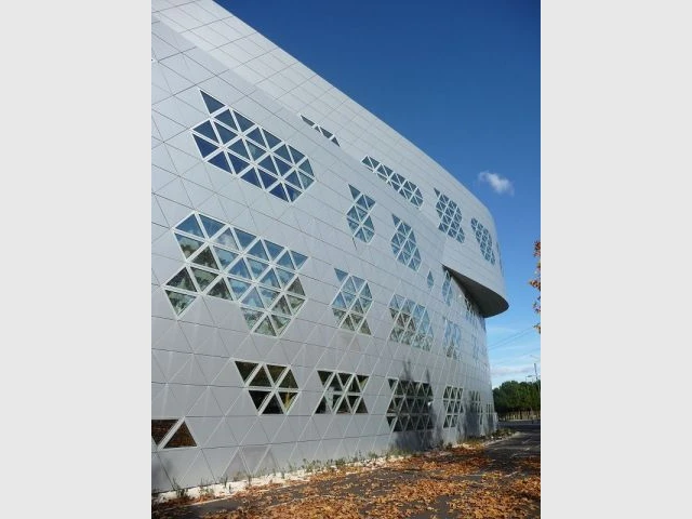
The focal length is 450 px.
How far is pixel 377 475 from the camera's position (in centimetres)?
1350

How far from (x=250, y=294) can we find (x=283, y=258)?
6.83 feet

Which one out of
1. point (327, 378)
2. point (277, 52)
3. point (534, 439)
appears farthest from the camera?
point (534, 439)

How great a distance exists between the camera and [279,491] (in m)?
10.9

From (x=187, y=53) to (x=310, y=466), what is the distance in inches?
548

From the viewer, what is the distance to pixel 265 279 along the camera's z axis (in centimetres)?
1447

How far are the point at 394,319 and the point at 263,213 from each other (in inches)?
347

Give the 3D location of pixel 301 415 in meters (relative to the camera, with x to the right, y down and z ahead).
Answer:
(-1.46, 5.08, 14.62)

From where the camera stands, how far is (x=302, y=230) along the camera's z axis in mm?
16547

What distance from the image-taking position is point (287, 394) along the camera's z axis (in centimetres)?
1422

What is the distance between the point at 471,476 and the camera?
1210cm

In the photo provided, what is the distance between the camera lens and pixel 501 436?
33.1m

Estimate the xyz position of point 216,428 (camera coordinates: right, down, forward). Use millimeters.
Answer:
(-3467, 4541, 12070)

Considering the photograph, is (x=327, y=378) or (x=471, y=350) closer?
(x=327, y=378)

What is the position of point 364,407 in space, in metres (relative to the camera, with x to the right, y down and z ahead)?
(0.75, 5.83, 17.78)

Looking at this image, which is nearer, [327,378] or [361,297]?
[327,378]

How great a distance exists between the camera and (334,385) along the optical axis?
16328 mm

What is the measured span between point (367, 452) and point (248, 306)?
8043 mm

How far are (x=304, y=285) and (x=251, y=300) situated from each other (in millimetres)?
2562

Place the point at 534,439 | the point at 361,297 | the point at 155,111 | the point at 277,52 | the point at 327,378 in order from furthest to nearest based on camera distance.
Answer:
1. the point at 534,439
2. the point at 277,52
3. the point at 361,297
4. the point at 327,378
5. the point at 155,111

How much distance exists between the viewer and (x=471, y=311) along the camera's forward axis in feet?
113

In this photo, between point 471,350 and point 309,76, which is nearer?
point 309,76

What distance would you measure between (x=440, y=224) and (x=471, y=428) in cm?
1369
